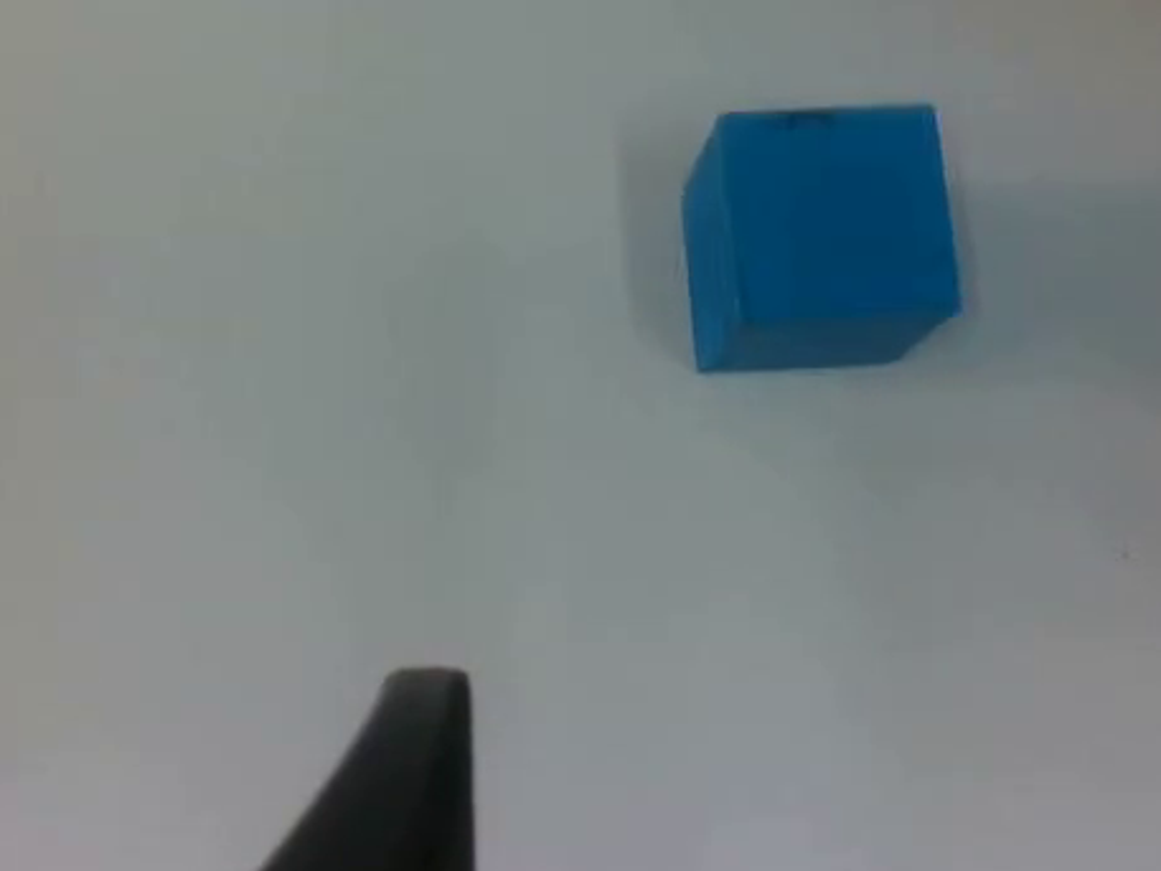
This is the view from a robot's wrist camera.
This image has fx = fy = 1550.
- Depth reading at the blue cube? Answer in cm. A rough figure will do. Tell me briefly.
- Roughly 34cm from the viewpoint.
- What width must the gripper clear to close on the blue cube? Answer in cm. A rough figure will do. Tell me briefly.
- Somewhere near 6cm.
